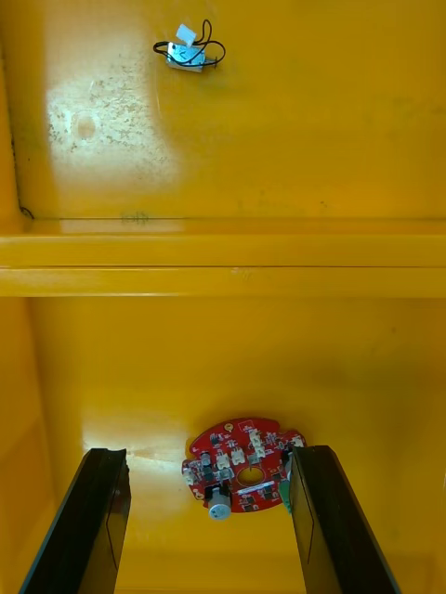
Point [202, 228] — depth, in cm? About 21.8 cm from the camera.
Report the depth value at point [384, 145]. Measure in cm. Depth: 21.8 cm.
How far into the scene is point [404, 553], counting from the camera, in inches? Approximately 11.3 in.
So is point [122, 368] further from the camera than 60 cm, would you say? No.
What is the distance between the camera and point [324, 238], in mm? Depth: 169 mm.
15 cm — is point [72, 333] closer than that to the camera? No.
